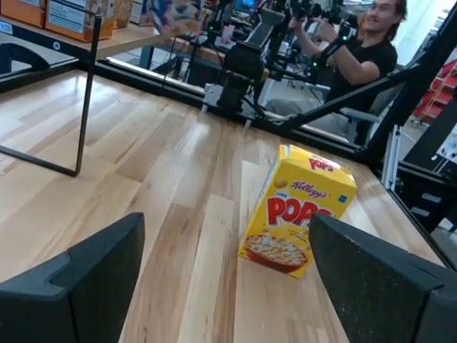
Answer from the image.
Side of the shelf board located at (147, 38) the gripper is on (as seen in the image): right
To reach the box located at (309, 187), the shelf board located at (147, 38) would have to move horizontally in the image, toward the right.
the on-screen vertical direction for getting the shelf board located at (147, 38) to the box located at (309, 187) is down
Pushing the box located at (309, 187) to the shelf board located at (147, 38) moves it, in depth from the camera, farther
